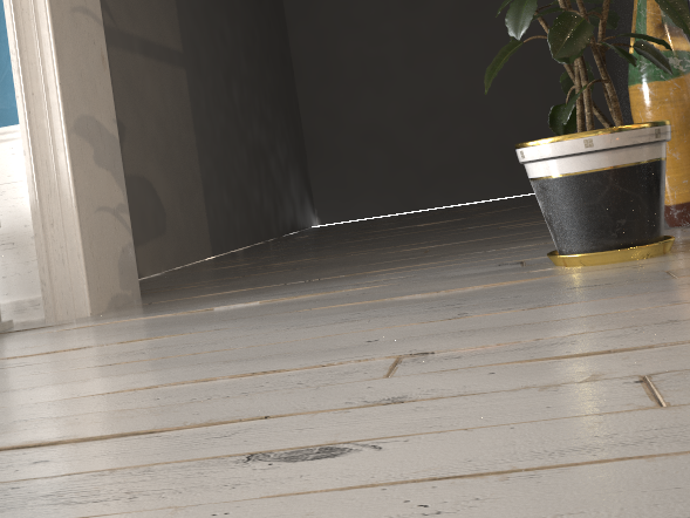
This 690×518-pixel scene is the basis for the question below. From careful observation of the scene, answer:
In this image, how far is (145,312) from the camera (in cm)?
292

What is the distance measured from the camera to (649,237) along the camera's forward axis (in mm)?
2344

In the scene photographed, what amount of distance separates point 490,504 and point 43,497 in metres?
0.46

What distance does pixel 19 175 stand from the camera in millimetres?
3105

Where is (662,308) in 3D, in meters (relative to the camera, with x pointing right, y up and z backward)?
(0.48, -0.07, -1.59)

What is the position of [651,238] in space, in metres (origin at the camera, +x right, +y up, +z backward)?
(0.69, 0.05, -2.35)

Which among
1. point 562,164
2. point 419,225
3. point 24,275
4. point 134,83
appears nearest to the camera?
point 562,164

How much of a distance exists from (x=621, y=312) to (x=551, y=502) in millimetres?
886

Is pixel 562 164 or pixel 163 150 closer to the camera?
pixel 562 164

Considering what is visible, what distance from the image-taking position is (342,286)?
2.75m

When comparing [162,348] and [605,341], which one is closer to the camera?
[605,341]

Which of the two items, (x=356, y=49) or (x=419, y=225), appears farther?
(x=356, y=49)

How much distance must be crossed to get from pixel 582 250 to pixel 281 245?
3.81m

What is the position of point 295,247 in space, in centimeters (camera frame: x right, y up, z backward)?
(-26, 6, -549)

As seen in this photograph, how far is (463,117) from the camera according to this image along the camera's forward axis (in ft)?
28.9

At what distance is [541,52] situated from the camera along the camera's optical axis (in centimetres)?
866

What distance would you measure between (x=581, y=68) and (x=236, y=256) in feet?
11.3

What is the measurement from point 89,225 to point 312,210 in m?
5.85

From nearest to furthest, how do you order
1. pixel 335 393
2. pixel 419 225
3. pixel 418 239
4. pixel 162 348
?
1. pixel 335 393
2. pixel 162 348
3. pixel 418 239
4. pixel 419 225

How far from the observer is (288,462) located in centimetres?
101

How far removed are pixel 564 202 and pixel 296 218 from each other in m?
6.00

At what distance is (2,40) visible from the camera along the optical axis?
3.08 m

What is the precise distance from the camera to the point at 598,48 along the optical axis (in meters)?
2.38
